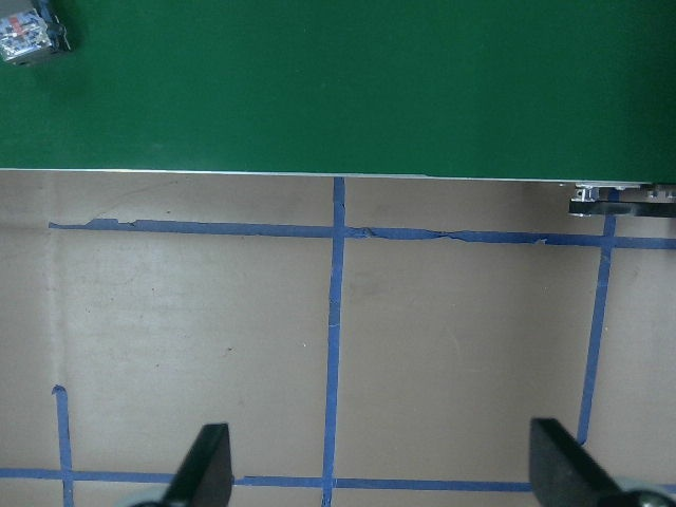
Pixel [401, 442] is at a depth of 0.457 metres.
Pixel [642, 417] is at a depth of 0.456 metres.
Pixel [41, 487] is at a depth of 0.461 metres.
Pixel [524, 345] is at a depth of 0.443 metres.
Pixel [387, 193] is at a depth of 0.419 metres.
Pixel [256, 59] is at a depth of 0.332 metres.
